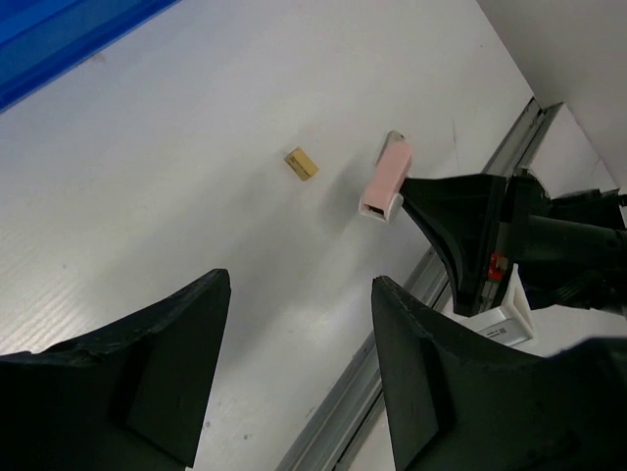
Operator: Could you tell me how far apart the spot at pixel [182, 394] and the metal rail at pixel [359, 391] really are? Roughly is fine. Tell me briefly.
Robot: Around 35 cm.
Operator: Could you tell me how far apart the spot at pixel [504, 340] and the spot at pixel [336, 150] really are? Roughly is fine. Tell me briefly.
Robot: Around 29 cm.
Operator: Could you tell me how far apart the spot at pixel [581, 326] and the spot at pixel [474, 122] really are? Roughly is fine. Tell me briefly.
Robot: Around 38 cm.
Operator: Could you tell me how far apart the spot at pixel [108, 388] and the spot at pixel [129, 23] really are? Roughly is fine. Tell me briefly.
Robot: Around 38 cm.
Operator: Range to the metal rail at pixel [359, 391]? Roughly is fine. Tell me briefly.
Robot: Close to 42 cm.
Operator: Are the camera and the spot at pixel [581, 326] more than 33 cm apart? Reply YES or NO.
Robot: YES
Operator: From the viewpoint of this shot, is the spot at pixel [182, 394] under 6.9 cm away? Reply YES or NO.
Robot: NO
Operator: What's the distance from my viewpoint to the spot at pixel [336, 150]? Roughly is fine. Tell me briefly.
Robot: Somewhere near 45 cm.
